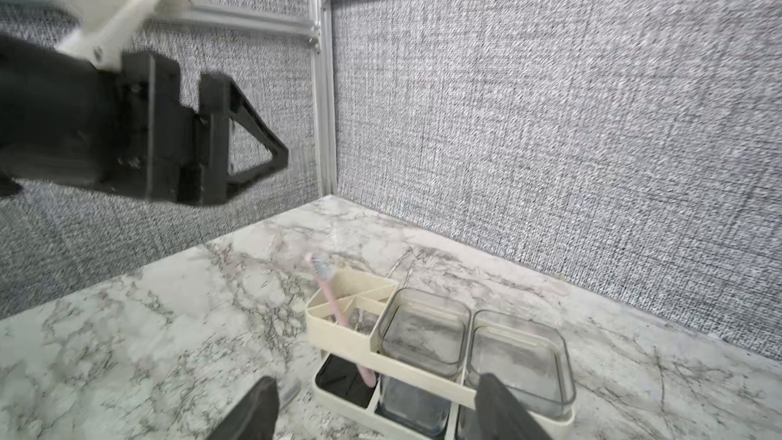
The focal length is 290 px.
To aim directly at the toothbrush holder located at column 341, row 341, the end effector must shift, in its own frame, down.
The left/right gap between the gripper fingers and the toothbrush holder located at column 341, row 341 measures 3 centimeters left.
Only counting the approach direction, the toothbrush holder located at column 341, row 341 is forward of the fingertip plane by 13 centimeters.
